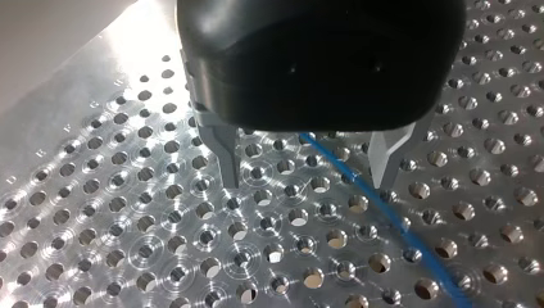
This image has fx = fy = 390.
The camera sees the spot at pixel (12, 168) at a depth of 22 cm.
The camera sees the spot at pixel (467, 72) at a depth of 21 cm.
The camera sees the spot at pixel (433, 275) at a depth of 16 cm.
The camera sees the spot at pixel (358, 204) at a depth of 18 cm.
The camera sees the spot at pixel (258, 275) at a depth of 17 cm.
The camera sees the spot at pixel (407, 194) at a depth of 18 cm.
